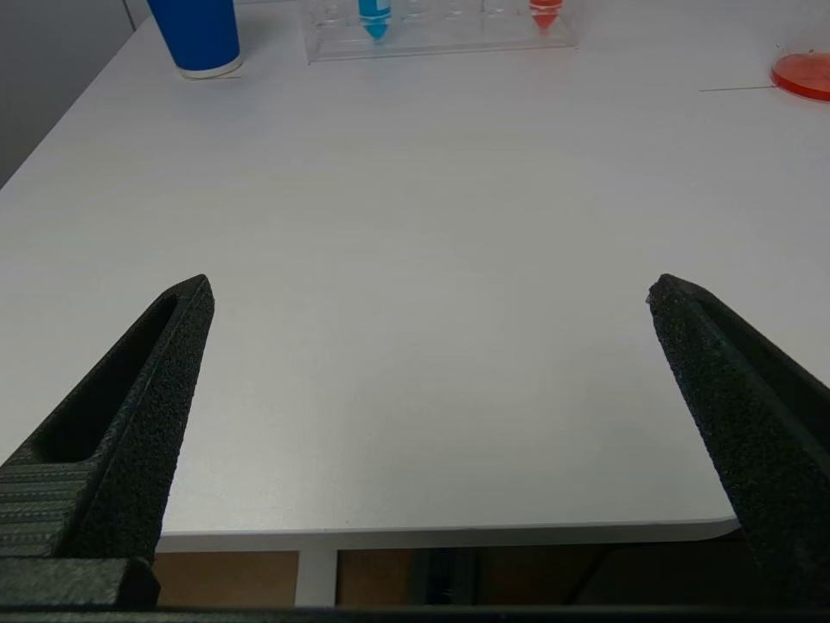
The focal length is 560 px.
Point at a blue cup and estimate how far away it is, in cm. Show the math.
Position in the image: (199, 57)
Edge pixels: (164, 40), (236, 32)
Size in pixels = sqrt((236 - 164)^2 + (40 - 32)^2) = 72 px
Actual size ≈ 6.1 cm
Distance = focal length * actual size / size in pixels = 560 * 6.1 / 72 = 47.4 cm
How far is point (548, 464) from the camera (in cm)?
21.8
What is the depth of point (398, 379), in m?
0.25
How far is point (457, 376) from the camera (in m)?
0.25
